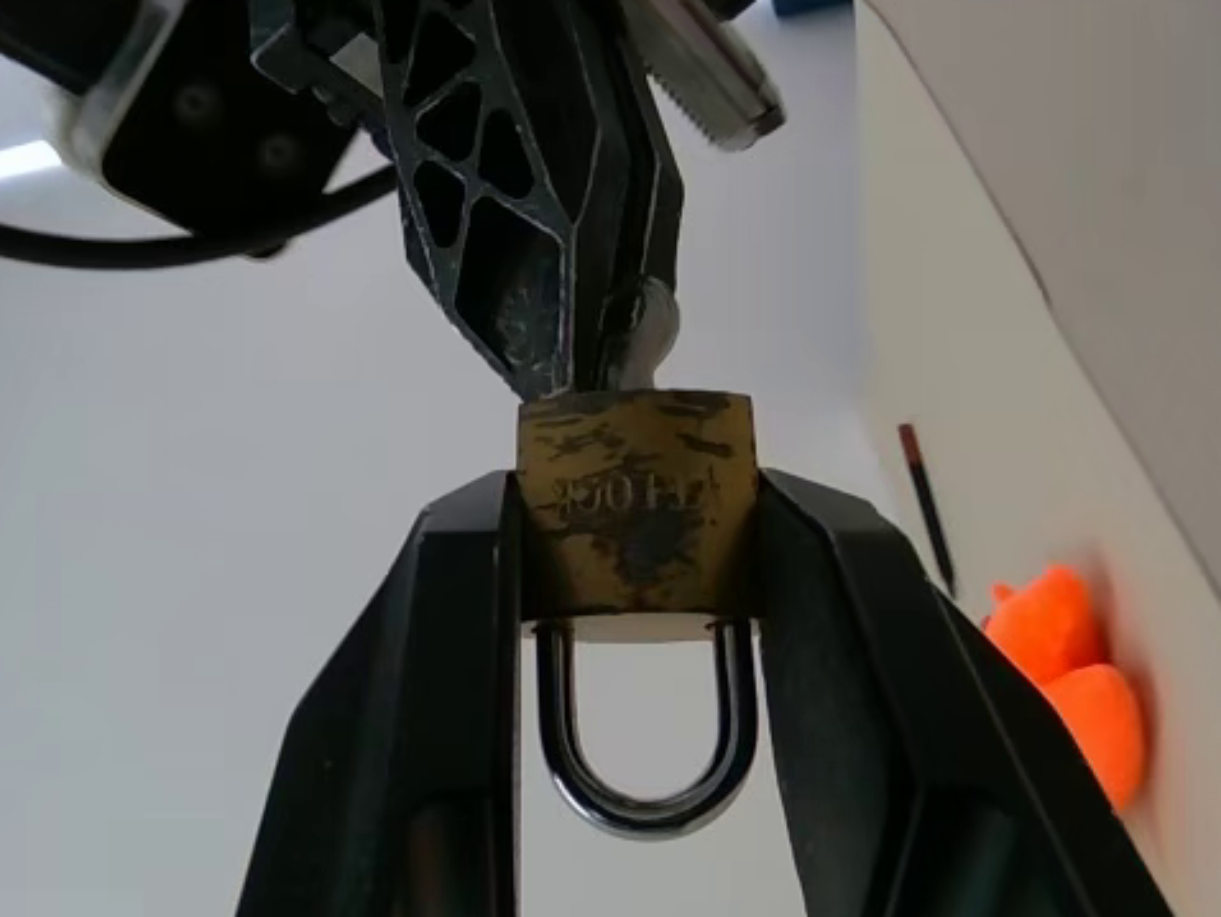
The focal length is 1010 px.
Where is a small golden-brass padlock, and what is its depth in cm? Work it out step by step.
Pixel: (634, 478)
Opposite edges: (530, 514), (752, 514)
Apparent size = 752 - 530 = 222 px
Physical size ≈ 2.1 cm
Distance from the camera = focal length * physical size / apparent size = 1010 * 2.1 / 222 = 9.6 cm
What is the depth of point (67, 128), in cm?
16.5
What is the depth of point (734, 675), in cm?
9.4
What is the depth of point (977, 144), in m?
0.442
